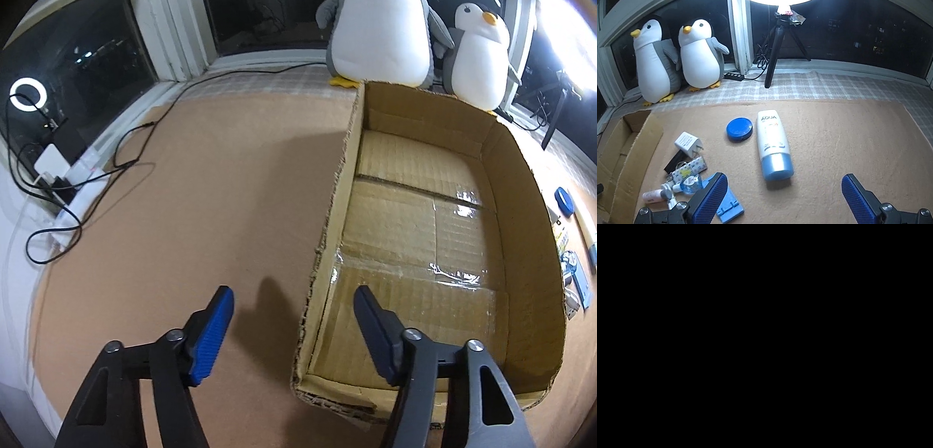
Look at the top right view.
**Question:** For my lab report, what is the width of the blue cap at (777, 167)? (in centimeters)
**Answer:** 4.3 cm.

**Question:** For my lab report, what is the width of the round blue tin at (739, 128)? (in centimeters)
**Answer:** 4.9 cm.

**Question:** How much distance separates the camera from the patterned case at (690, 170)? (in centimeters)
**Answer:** 20.6 cm.

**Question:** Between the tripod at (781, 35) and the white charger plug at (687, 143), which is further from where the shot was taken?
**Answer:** The tripod.

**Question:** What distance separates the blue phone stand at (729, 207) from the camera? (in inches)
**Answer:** 7.1 in.

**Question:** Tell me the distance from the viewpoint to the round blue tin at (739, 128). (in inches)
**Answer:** 10.4 in.

